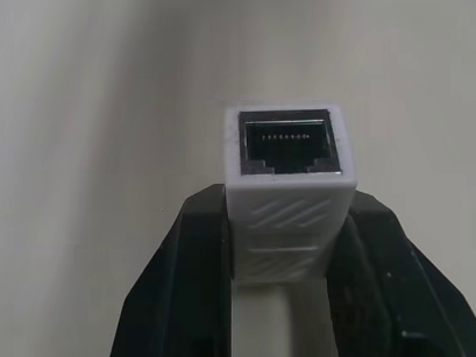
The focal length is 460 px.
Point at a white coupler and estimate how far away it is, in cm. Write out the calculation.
Location: (289, 191)
Endpoints: (226, 196), (356, 187)
Size in pixels = sqrt((356 - 226)^2 + (196 - 187)^2) = 130 px
Real size ≈ 2.1 cm
Depth = focal length * real size / size in pixels = 460 * 2.1 / 130 = 7.4 cm
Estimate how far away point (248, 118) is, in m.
0.080
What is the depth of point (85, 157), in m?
0.126
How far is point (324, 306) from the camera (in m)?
0.096
